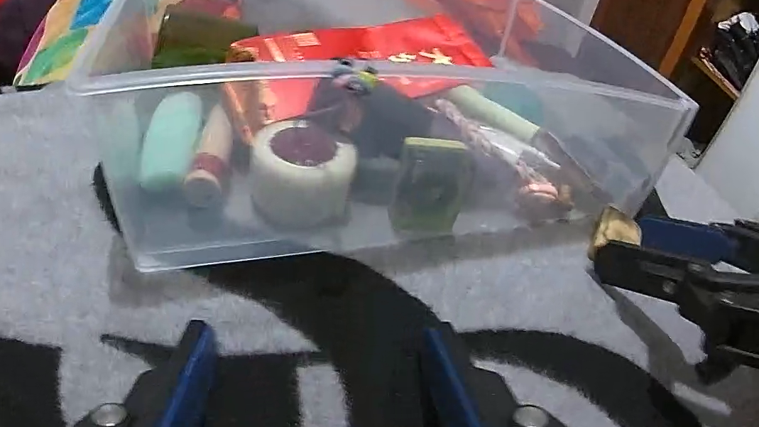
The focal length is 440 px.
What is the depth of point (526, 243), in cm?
17.2
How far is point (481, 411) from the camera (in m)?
0.080
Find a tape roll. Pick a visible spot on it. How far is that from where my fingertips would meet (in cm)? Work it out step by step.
Where the fingertips would meet: at (321, 334), depth ≈ 13.1 cm
Tape roll: at (304, 170), depth ≈ 12.5 cm
Ahead = object depth - fingertip depth = 12.5 - 13.1 = -0.6 cm
Right of the fingertips ≈ -0.5 cm
Down from the fingertips ≈ -4.9 cm
Straight-line distance = sqrt(ahead^2 + right^2 + down^2) = sqrt((-0.6)^2 + (-0.5)^2 + (-4.9)^2) = 5.0 cm
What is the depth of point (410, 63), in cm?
11.1
